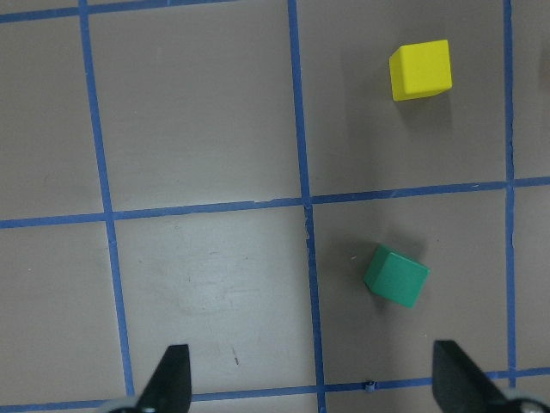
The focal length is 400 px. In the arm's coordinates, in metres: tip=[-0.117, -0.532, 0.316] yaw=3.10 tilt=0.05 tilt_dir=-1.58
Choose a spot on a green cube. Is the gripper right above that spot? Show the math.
Green cube: at (394, 275)
Where the gripper would land: (290, 238)
Offset right in the picture ≈ 0.112 m
Offset up in the picture ≈ -0.036 m
Picture right, in the arm's axes = (cos(yaw), sin(yaw)) = (cos(3.10), sin(3.10)) = (-0.999, 0.042)
Picture up, in the arm's axes = (-sin(yaw), cos(yaw)) = (-0.042, -0.999)
Move = offset right · picture right + offset up · picture up = 0.112 · (-0.999, 0.042) + (-0.036) · (-0.042, -0.999) = (-0.110, 0.041) m
Goal = tip + move = (-0.117, -0.532) + (-0.110, 0.041) = (-0.227, -0.491) m
Length of the move = √((-0.110)² + 0.041²) = 0.117 m
Lined up (within 0.02 m)? 0.117 ≥ 0.02, so no
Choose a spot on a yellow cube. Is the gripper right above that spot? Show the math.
Yellow cube: at (421, 64)
Where the gripper would land: (290, 238)
Offset right in the picture ≈ 0.139 m
Offset up in the picture ≈ 0.187 m
Picture right, in the arm's axes = (cos(yaw), sin(yaw)) = (cos(3.10), sin(3.10)) = (-0.999, 0.042)
Picture up, in the arm's axes = (-sin(yaw), cos(yaw)) = (-0.042, -0.999)
Move = offset right · picture right + offset up · picture up = 0.139 · (-0.999, 0.042) + 0.187 · (-0.042, -0.999) = (-0.147, -0.181) m
Goal = tip + move = (-0.117, -0.532) + (-0.147, -0.181) = (-0.264, -0.713) m
Length of the move = √((-0.147)² + (-0.181)²) = 0.233 m
Lined up (within 0.02 m)? 0.233 ≥ 0.02, so no
